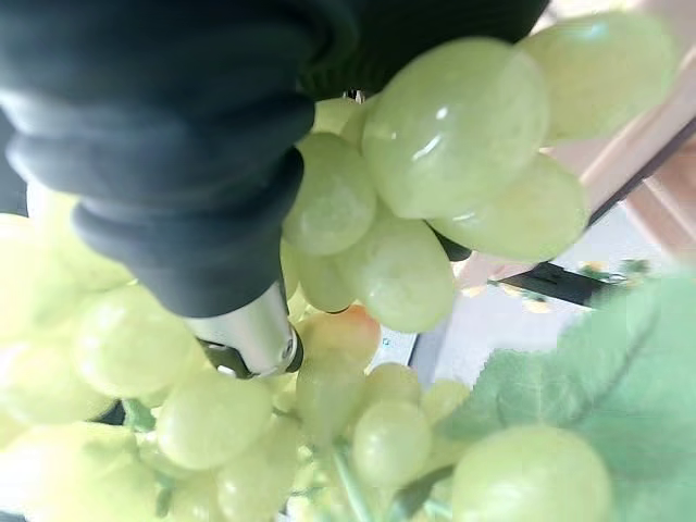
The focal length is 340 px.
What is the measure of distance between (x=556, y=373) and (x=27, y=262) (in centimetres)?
14.3

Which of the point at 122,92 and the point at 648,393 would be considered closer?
the point at 122,92

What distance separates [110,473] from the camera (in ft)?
0.313

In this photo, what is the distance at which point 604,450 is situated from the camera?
0.303 ft

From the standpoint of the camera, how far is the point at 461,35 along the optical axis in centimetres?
6.4

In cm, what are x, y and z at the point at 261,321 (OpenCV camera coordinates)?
(-1.6, 1.0, 7.8)

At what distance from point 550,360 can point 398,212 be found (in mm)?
73

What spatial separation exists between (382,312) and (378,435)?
0.122ft

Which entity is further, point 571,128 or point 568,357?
point 568,357

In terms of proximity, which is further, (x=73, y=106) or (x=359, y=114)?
(x=359, y=114)

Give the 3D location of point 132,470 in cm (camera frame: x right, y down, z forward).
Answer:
(-5.7, 5.5, 9.8)

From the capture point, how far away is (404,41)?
0.214 ft

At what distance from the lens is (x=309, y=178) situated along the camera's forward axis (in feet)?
0.233

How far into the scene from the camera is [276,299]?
0.258ft

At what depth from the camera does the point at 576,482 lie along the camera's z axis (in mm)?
77

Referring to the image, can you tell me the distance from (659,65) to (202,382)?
116 mm

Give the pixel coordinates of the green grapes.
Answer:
[435, 151]

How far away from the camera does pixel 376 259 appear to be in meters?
0.084
